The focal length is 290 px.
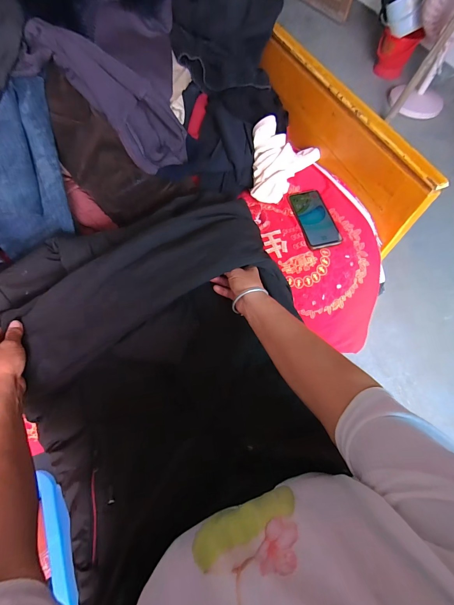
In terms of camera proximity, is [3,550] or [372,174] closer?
[3,550]

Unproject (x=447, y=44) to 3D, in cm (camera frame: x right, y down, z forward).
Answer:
(111.4, -130.2, 143.8)

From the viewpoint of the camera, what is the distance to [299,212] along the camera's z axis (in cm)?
64.8

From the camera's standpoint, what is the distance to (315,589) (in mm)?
195

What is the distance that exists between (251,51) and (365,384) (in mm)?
849

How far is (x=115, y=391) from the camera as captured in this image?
18.79 inches

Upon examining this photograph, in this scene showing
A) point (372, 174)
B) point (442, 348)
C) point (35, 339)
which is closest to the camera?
point (35, 339)

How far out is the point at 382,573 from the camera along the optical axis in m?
0.184

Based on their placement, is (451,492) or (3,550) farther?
(3,550)

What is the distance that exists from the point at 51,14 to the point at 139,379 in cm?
73.8

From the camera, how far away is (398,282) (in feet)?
4.142

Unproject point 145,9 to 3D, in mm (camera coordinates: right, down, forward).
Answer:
(-192, -690, 671)

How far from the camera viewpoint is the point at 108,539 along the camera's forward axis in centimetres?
40.9

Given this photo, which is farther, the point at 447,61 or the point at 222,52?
the point at 447,61

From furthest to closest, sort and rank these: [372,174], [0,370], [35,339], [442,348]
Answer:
1. [442,348]
2. [372,174]
3. [35,339]
4. [0,370]

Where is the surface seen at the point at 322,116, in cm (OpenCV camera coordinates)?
(21.8, -42.7, 65.4)

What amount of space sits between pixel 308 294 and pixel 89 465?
0.498 m

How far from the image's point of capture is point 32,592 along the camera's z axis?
0.796ft

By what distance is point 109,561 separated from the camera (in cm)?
39.3

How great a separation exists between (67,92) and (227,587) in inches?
32.54

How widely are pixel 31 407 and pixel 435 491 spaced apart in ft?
1.783

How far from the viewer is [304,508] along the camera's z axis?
0.257 meters

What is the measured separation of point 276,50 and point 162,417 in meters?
0.887
